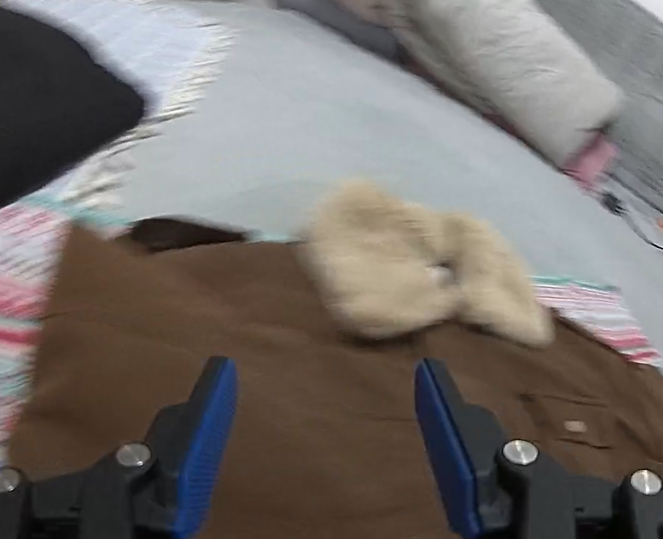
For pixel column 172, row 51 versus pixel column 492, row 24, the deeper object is pixel column 492, row 24.
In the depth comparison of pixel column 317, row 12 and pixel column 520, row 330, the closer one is pixel column 520, row 330.
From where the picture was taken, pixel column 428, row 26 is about 115 cm away.
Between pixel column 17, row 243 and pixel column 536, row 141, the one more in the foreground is pixel column 17, row 243.
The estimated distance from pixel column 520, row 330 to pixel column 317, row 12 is 140 cm.
